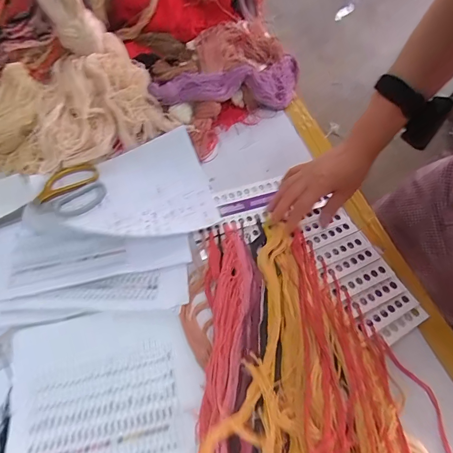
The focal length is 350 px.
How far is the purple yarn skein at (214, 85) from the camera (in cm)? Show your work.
Edges: (150, 93), (298, 66)
Physical size ≈ 28.6 cm
Size in pixels = √((298 - 150)² + (93 - 66)²) = 150 px
Depth = focal length × physical size / size in pixels = 350 × 28.6 / 150 = 66.7 cm
